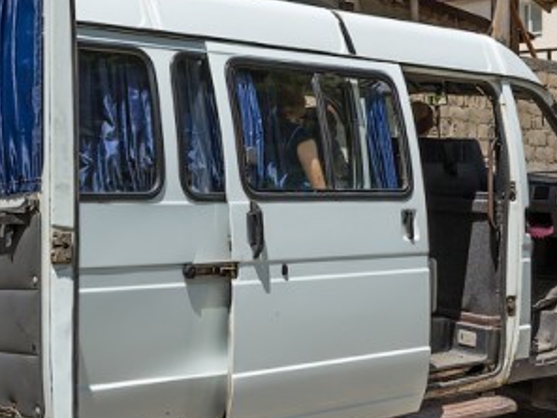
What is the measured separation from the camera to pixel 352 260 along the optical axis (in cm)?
532

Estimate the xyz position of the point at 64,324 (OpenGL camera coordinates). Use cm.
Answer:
(-72, -39, -386)

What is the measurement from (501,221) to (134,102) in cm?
264

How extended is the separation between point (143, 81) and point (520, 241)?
8.98 ft

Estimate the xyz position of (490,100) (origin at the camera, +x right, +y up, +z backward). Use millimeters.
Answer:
(1206, 621, -6560)

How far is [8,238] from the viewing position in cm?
401

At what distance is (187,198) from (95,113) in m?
0.53

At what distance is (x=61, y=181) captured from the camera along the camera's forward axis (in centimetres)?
383

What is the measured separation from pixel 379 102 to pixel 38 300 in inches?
94.6

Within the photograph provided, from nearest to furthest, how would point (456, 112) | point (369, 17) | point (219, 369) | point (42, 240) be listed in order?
point (42, 240), point (219, 369), point (369, 17), point (456, 112)

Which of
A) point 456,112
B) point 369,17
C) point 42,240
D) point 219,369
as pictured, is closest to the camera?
point 42,240

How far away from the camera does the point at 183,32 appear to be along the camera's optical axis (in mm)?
4751

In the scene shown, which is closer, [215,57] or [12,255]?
[12,255]

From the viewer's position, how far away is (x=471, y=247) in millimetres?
6672

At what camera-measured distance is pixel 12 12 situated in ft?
13.5

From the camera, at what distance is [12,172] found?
402 centimetres

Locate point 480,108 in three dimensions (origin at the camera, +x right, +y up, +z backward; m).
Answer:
(1.17, 0.59, -6.65)

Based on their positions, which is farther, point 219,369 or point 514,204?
point 514,204

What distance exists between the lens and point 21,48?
4.03m

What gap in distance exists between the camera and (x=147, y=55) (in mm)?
4596

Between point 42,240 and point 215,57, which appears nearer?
point 42,240

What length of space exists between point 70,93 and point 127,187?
0.66 m

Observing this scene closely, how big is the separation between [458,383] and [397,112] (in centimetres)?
154
